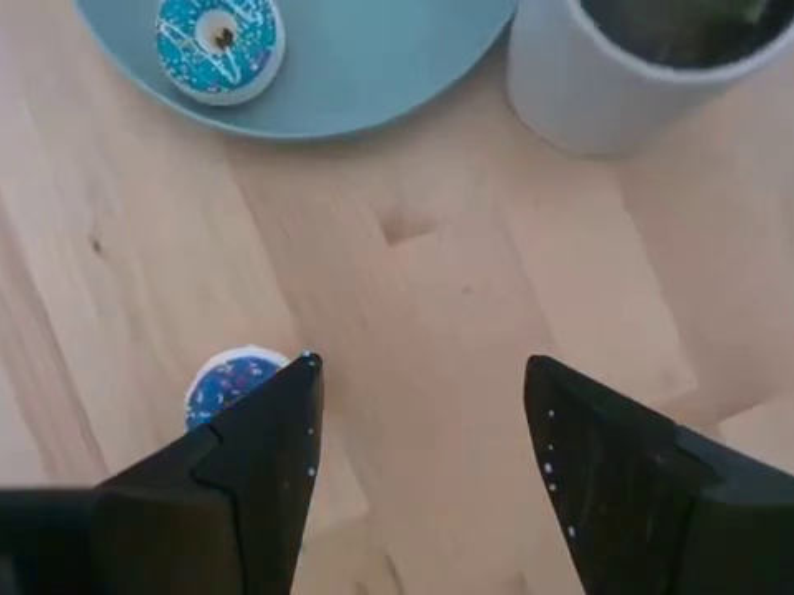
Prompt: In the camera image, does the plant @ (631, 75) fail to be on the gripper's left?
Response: yes

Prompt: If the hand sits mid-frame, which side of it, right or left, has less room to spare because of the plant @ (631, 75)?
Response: right

